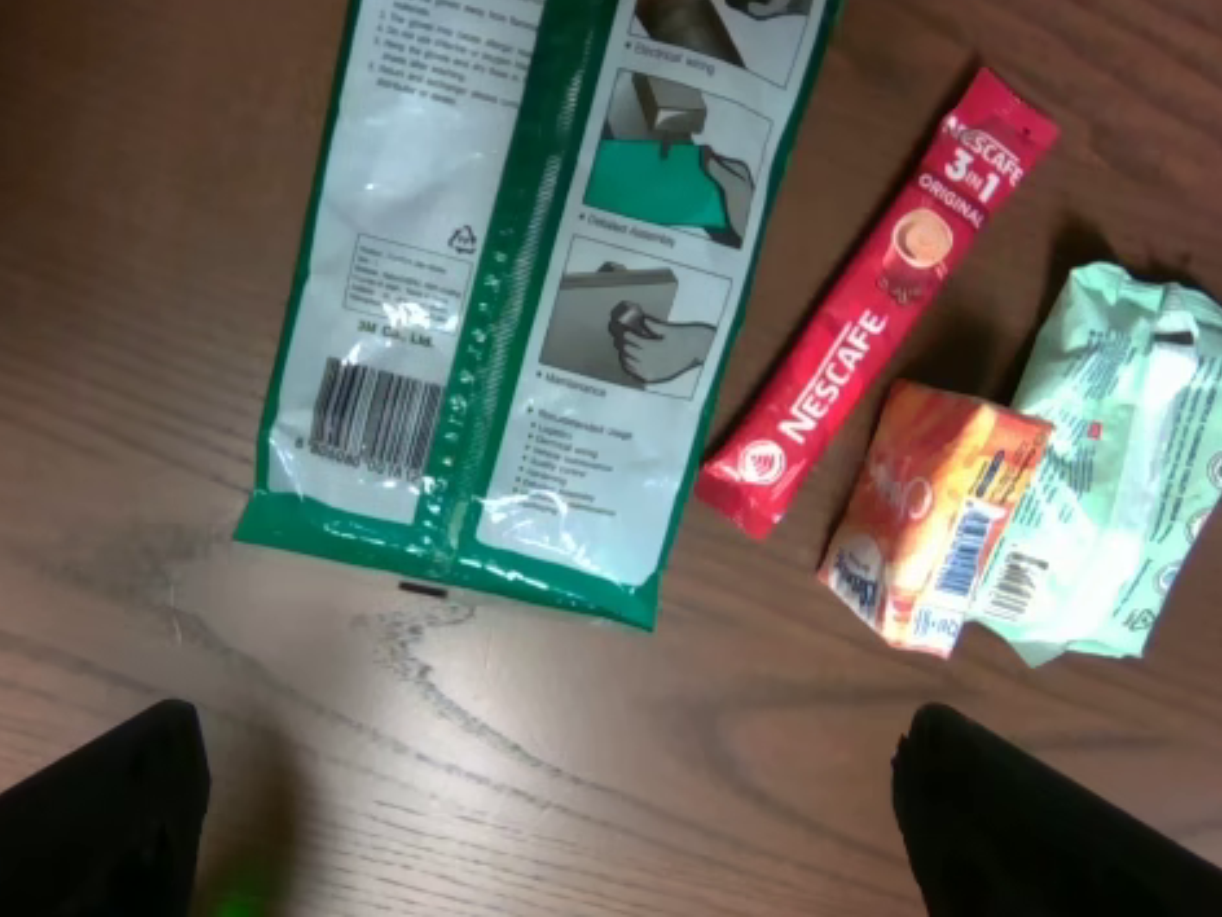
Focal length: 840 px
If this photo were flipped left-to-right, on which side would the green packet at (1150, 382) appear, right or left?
left
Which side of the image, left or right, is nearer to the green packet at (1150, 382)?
right
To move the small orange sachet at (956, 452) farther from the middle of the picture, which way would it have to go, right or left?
right
